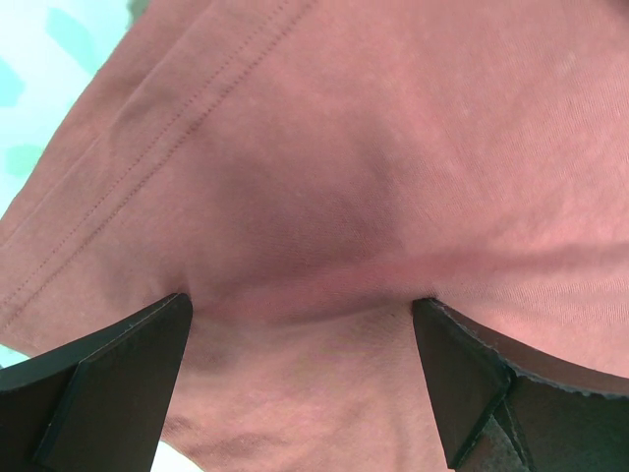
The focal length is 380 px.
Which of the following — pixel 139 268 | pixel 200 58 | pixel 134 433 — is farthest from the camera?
pixel 139 268

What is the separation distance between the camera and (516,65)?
0.13 metres

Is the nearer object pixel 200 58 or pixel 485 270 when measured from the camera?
pixel 200 58

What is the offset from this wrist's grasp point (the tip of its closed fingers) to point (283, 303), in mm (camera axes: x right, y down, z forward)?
(-7, 2, 7)

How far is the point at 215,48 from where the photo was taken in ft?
0.42

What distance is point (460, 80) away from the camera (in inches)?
5.20

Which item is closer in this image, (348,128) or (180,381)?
(348,128)

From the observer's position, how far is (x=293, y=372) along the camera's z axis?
172 millimetres

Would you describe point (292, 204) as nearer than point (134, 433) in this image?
No

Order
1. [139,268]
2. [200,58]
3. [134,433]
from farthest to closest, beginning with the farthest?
[139,268]
[200,58]
[134,433]

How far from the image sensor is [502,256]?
0.15 metres

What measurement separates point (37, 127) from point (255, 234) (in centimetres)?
8.3

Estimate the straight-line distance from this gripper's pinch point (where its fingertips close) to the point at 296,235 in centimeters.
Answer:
2.6

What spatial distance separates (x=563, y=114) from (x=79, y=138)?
174mm

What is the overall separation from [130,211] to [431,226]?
0.373ft

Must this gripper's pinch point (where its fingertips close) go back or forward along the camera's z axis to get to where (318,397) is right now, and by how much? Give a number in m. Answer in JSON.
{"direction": "forward", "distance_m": 0.028}

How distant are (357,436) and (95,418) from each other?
126 mm

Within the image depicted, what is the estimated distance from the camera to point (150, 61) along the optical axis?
130 mm

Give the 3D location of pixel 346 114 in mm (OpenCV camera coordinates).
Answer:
(9, -44, 135)

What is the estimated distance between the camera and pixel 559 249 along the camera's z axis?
6.00 inches

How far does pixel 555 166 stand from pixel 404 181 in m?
0.06

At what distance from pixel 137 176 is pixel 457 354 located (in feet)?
0.40

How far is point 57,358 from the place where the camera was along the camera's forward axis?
85 millimetres

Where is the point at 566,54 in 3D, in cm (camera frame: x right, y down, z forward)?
(8.4, -6.3, 12.9)

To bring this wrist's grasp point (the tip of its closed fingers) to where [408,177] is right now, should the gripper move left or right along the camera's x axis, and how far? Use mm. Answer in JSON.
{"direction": "right", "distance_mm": 40}

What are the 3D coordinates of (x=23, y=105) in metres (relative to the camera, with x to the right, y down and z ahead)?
(-0.101, -0.045, 0.129)

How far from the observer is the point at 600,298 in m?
0.16
